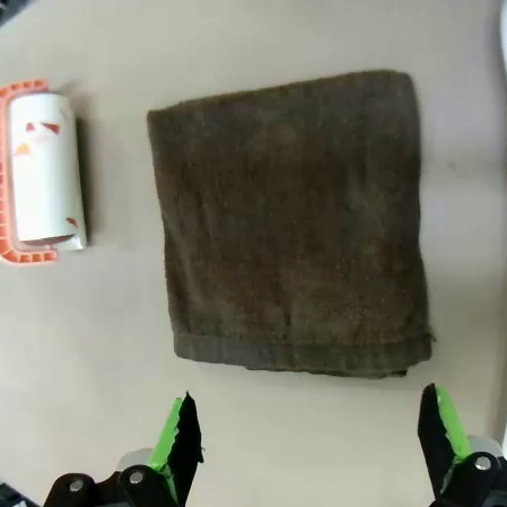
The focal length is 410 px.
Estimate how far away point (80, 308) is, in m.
0.33
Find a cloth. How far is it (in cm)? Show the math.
Position in the image: (295, 216)
Opposite edges: (279, 86), (312, 372)
Apparent size = √((312 - 279)² + (372 - 86)²) = 288 px
Real size ≈ 15.8 cm
Depth = focal length × real size / apparent size = 410 × 15.8 / 288 = 22.5 cm
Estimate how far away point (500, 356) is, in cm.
18.1
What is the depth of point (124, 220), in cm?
28.5
